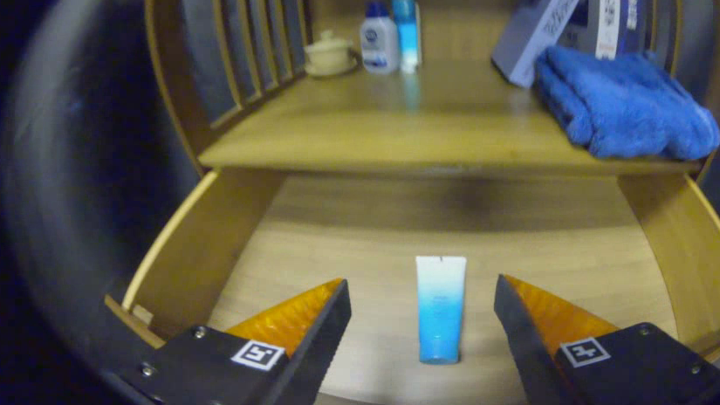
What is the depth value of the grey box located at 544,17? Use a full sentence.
The image puts the grey box located at 544,17 at a depth of 216 millimetres.
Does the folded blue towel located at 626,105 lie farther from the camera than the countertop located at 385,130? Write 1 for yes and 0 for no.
0
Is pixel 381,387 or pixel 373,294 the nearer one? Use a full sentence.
Weighing pixel 381,387 against pixel 373,294 for camera distance, the nearer is pixel 381,387.
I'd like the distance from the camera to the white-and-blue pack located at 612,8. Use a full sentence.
Relative to the camera, the white-and-blue pack located at 612,8 sits at a depth of 158 millimetres.
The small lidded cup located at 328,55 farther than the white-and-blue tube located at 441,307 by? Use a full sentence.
How much farther the small lidded cup located at 328,55 is than the white-and-blue tube located at 441,307 from the camera: 180 millimetres.
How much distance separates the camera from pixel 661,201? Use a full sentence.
In camera coordinates, pixel 661,201 has a depth of 201 millimetres.
